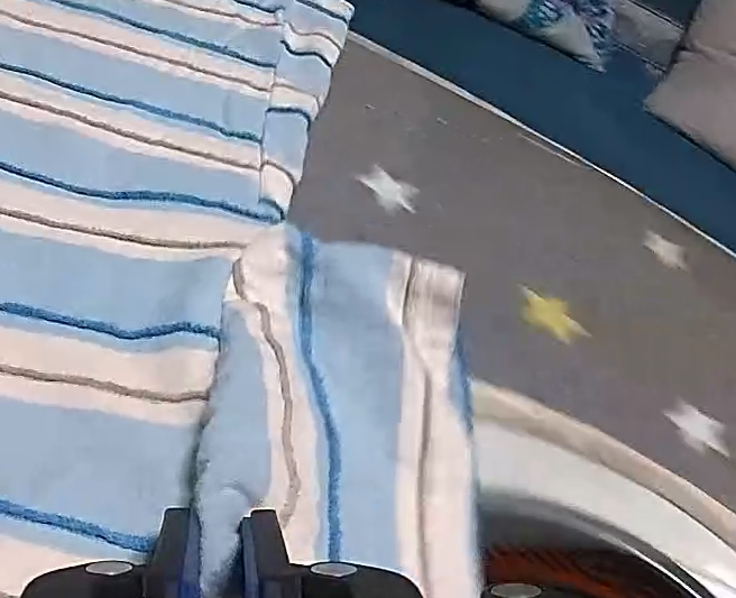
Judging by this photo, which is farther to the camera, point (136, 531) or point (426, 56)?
point (426, 56)

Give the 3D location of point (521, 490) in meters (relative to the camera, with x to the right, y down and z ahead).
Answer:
(0.050, 0.060, 0.258)

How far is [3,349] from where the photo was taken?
0.22m

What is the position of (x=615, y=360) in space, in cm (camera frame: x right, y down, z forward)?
(9.8, 2.3, 32.0)

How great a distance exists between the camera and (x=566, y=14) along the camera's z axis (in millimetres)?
1453

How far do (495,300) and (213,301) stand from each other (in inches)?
4.66

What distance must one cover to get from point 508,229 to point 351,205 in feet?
0.24

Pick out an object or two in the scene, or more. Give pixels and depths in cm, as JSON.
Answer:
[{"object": "grey star-printed mattress", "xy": [617, 253], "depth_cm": 37.8}, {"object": "blue sofa", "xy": [558, 74], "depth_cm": 139.1}]

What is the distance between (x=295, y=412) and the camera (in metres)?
0.19

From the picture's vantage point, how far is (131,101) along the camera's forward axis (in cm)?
32.3

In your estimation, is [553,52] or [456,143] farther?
[553,52]

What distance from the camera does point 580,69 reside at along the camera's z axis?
4.770 feet

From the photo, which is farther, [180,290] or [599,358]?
[599,358]

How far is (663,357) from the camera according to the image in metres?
0.34

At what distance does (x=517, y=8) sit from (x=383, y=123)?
1.17 m

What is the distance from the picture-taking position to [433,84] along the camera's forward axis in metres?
0.43

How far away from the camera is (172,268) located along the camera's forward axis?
0.26 metres

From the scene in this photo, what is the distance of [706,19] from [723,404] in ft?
4.58
